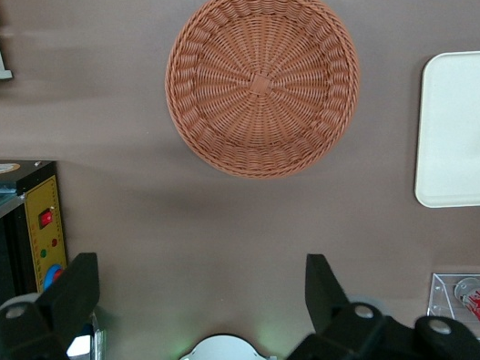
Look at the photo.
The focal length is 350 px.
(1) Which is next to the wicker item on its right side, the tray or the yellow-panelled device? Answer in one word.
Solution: Tray
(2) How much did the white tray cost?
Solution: I can't tell what the tray cost from a photo.
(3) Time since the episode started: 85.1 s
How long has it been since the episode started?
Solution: It has been 85.1 s since the episode started.
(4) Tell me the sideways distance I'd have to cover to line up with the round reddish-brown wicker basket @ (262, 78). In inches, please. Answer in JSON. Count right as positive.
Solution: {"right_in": 2.6}
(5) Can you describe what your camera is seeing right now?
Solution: I see a grey-brown surface with a round woven wicker basket, a white tray on the right, a black and yellow device on the left, a clear container holding something at the lower right, and dark gripper parts along the bottom edge.
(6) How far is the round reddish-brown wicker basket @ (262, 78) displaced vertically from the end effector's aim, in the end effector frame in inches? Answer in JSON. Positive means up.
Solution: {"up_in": 3.6}
